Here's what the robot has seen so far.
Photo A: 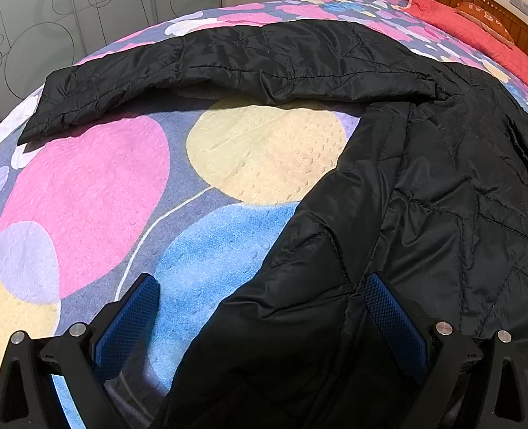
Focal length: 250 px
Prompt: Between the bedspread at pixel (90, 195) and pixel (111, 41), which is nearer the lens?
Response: The bedspread at pixel (90, 195).

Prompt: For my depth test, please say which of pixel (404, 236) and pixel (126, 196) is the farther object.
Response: Pixel (126, 196).

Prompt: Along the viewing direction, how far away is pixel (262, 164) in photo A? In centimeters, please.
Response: 14.2 cm.

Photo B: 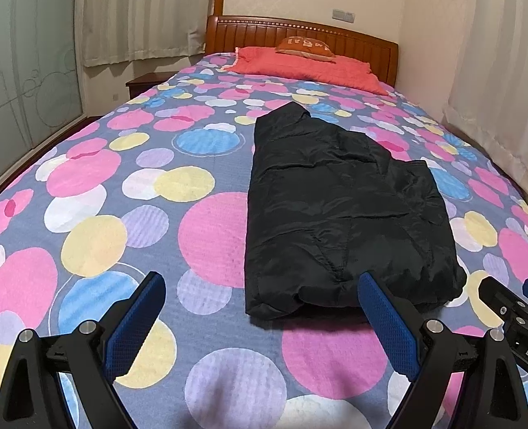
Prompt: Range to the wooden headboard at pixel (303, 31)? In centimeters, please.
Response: 143.2 cm.

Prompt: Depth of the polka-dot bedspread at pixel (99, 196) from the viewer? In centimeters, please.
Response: 34.4 cm.

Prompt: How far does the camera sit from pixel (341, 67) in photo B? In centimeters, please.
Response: 125.7 cm.

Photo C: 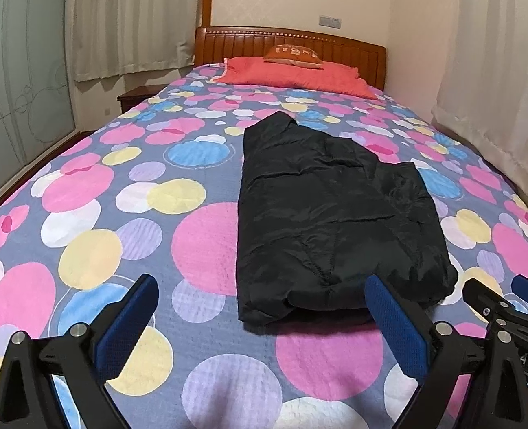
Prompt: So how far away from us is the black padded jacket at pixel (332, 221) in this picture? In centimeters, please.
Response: 23.9 cm.

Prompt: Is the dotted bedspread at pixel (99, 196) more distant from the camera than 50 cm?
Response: Nope.

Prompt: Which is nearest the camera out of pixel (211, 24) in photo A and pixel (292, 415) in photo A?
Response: Pixel (292, 415) in photo A.

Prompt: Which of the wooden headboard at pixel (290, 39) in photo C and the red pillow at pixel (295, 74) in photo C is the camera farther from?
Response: The wooden headboard.

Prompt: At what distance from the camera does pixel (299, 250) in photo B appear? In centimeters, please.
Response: 21.5 cm.

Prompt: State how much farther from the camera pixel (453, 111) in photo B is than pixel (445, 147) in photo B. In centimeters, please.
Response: 12.6 cm.

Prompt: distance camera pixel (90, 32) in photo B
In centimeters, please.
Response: 134.6 cm.

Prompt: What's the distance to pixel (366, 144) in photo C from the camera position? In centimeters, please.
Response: 63.7 cm.

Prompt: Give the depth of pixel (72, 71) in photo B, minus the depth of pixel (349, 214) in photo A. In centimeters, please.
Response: 141.4 cm.

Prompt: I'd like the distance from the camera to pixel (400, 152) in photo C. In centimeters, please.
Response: 63.9 cm.

